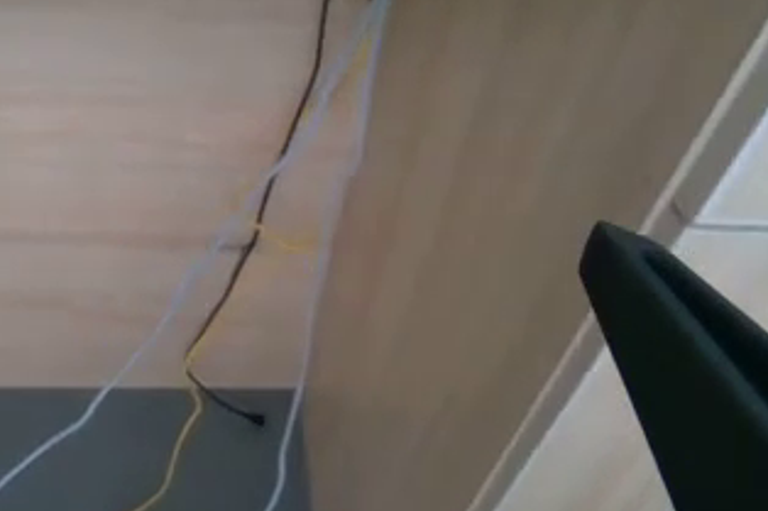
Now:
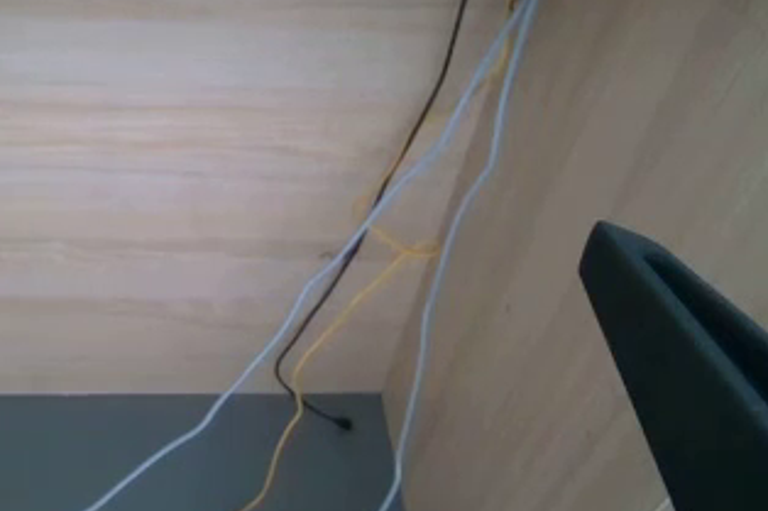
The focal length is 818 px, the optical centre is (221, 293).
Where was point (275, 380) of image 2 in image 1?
[182, 374]
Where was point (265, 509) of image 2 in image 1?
[165, 504]
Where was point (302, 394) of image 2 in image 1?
[215, 390]
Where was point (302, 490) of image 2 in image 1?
[207, 486]
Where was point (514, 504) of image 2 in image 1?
[379, 502]
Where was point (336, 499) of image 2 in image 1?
[240, 496]
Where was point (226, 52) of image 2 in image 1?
[94, 42]
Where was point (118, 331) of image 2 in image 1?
[23, 323]
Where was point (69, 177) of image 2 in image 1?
out of view
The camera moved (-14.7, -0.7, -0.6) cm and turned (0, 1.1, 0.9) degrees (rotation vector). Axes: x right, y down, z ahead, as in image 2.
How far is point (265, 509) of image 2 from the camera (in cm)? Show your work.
In image 1: (165, 504)
Lens distortion: small
Without the rotation = (165, 504) rotated by (0, -1.1, -0.9) degrees = (153, 505)
Shift in x = 153 - 265 = -112 px
Pixels from centre = 153 - 221 = -68 px
Depth = (focal length * move right - pixels from centre * move ahead) / shift = (818 * (-14.7) - (-68) * (-0.6)) / (-112) = (-12024.6 - 40.8) / (-112) = -12065.4 / (-112) = 107.7 cm
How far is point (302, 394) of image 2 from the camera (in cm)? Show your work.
In image 1: (215, 390)
Lens distortion: small
Without the rotation = (215, 390) rotated by (0, -1.1, -0.9) degrees = (201, 390)
Shift in x = 201 - 302 = -101 px
Pixels from centre = 201 - 221 = -20 px
Depth = (focal length * move right - pixels from centre * move ahead) / shift = (818 * (-14.7) - (-20) * (-0.6)) / (-101) = (-12024.6 - 12) / (-101) = -12036.6 / (-101) = 119.2 cm
